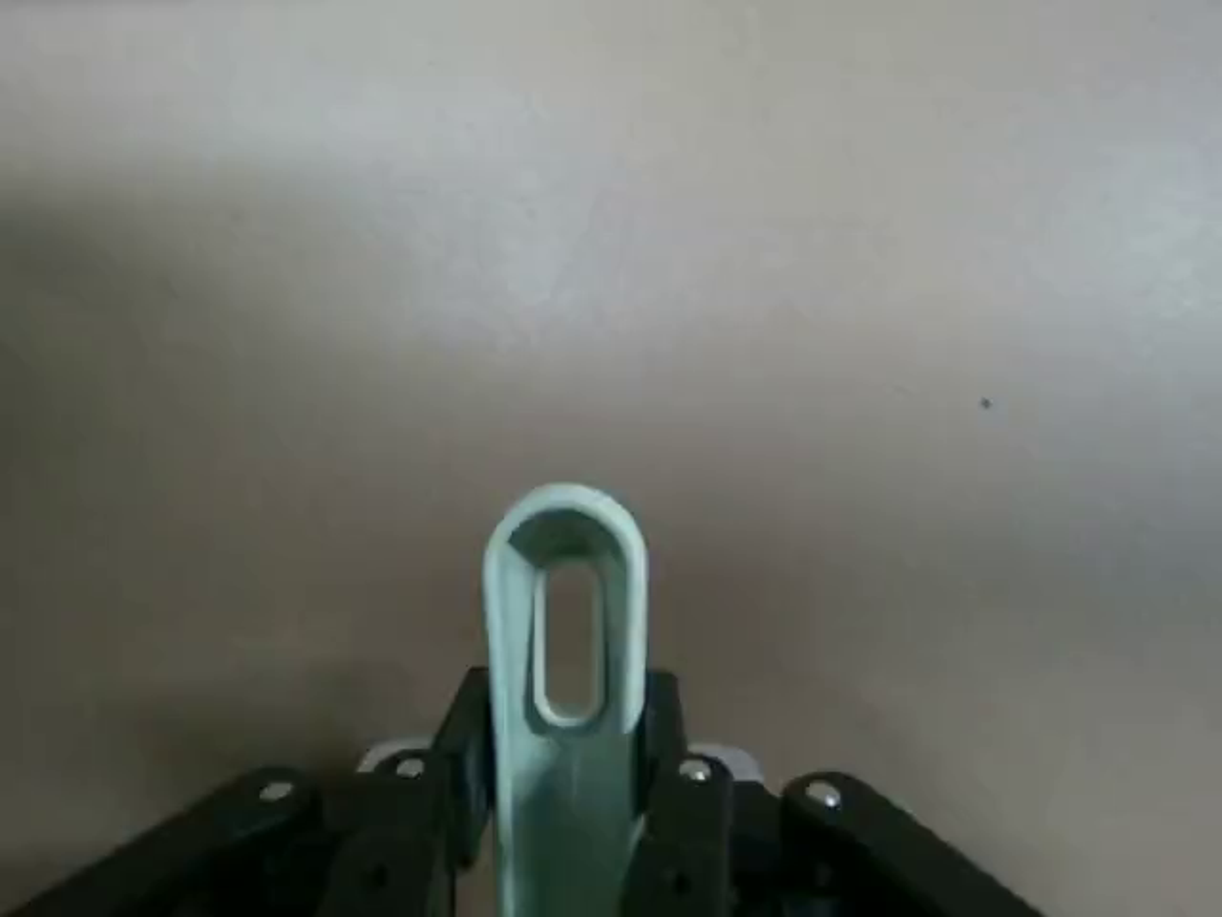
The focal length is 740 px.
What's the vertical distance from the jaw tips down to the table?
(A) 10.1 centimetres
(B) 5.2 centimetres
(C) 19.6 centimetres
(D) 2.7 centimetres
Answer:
(A)
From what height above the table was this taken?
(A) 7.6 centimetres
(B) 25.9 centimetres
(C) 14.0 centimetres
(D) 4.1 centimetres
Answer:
(B)
